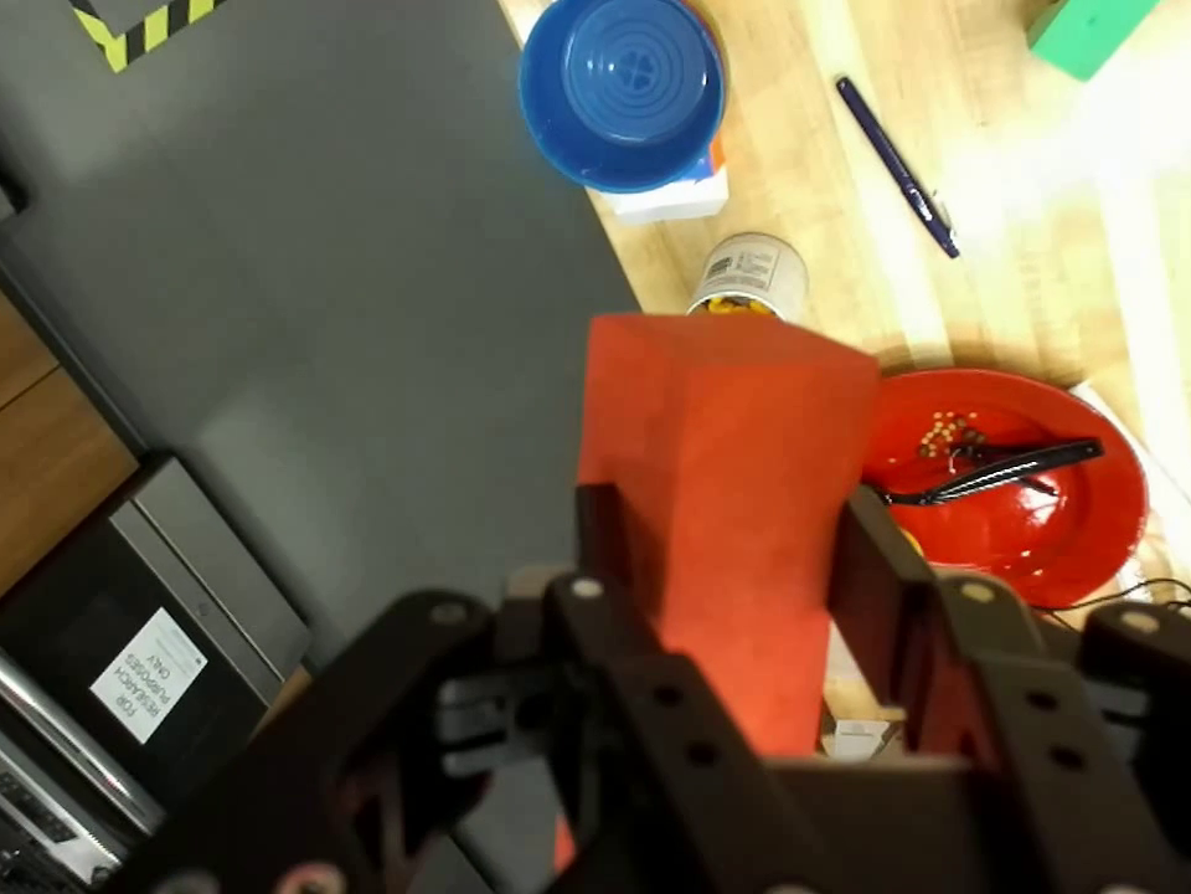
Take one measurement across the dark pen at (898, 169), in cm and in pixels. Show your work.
True size ~ 14.1 cm
Edge pixels: (836, 81), (959, 254)
Apparent size = sqrt((959 - 836)**2 + (254 - 81)**2) = 212 px
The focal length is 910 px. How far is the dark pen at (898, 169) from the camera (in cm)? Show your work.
Distance from the camera = focal length * true size / apparent size = 910 * 14.1 / 212 = 60.5 cm
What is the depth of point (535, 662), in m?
0.116
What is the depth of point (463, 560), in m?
2.579
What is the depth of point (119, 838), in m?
2.313
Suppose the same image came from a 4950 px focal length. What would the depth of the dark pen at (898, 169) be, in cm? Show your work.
Distance from the camera = focal length * true size / apparent size = 4950 * 14.1 / 212 = 329.2 cm
